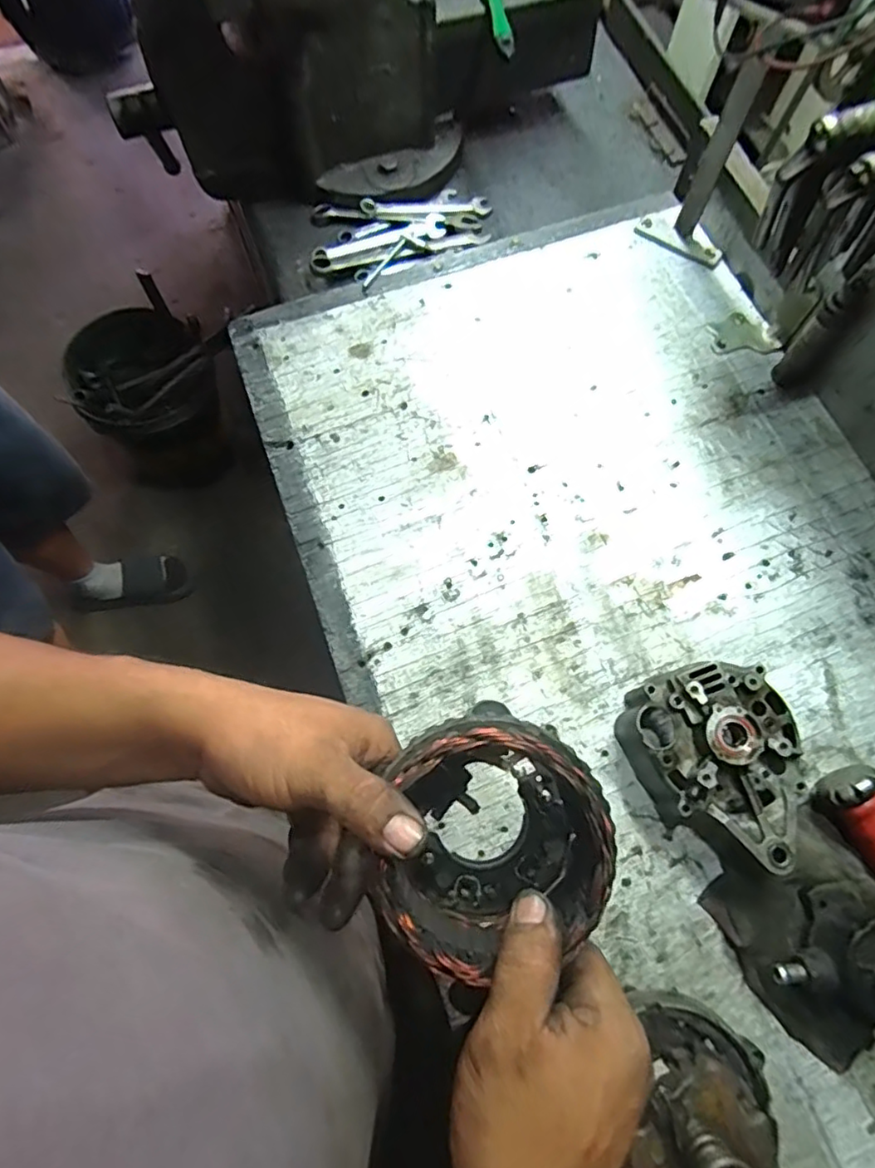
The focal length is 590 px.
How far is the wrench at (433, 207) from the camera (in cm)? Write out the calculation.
Opposite edges: (360, 209), (491, 208)
Physical size across the line of sight ≈ 17.1 cm
Apparent size = √((491 - 360)² + (209 - 208)²) = 131 px
Distance = focal length × physical size / apparent size = 590 × 17.1 / 131 = 77.0 cm
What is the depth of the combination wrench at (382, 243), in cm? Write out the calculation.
Opposite edges: (310, 267), (434, 221)
Physical size across the line of sight ≈ 16.7 cm
Apparent size = √((434 - 310)² + (267 - 221)²) = 132 px
Distance = focal length × physical size / apparent size = 590 × 16.7 / 132 = 74.6 cm
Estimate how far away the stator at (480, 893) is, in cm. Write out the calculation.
Opposite edges: (447, 720), (572, 957)
Physical size across the line of sight ≈ 14.3 cm
Apparent size = √((572 - 447)² + (957 - 720)²) = 268 px
Distance = focal length × physical size / apparent size = 590 × 14.3 / 268 = 31.5 cm
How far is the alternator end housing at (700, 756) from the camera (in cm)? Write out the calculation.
Opposite edges: (761, 666), (761, 865)
Physical size across the line of sight ≈ 16.5 cm
Apparent size = 865 - 666 = 199 px
Distance = focal length × physical size / apparent size = 590 × 16.5 / 199 = 48.9 cm
